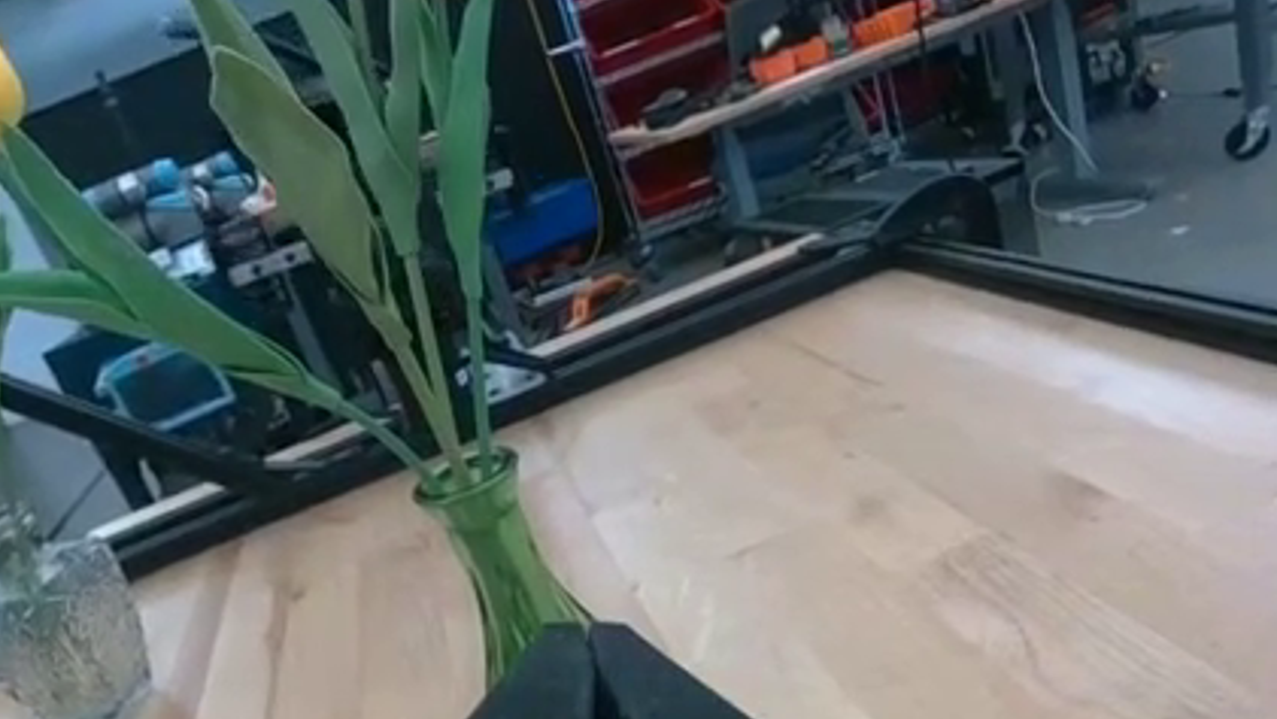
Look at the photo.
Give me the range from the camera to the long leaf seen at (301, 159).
0.26 m
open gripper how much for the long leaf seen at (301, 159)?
0.02 m
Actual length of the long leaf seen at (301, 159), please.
0.07 m
